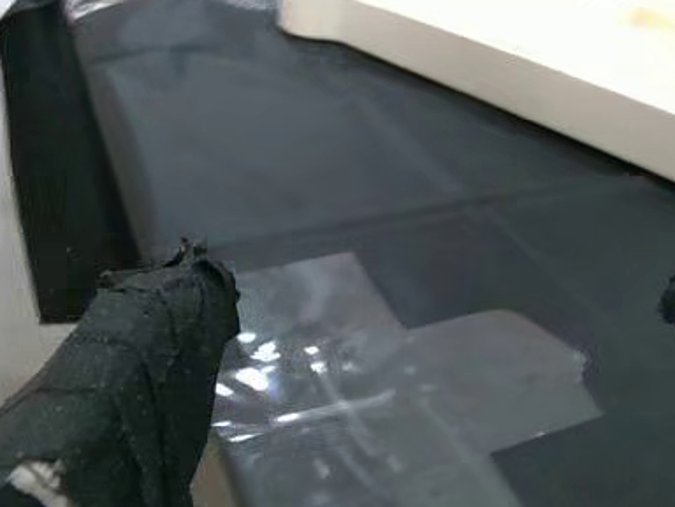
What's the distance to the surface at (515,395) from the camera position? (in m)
0.225 m
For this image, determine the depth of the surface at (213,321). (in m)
0.096 m
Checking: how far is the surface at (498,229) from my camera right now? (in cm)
30.4 cm
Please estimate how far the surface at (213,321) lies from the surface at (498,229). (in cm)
22.5 cm
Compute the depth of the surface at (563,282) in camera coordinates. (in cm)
27.6 cm
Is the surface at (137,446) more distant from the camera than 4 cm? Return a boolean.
true
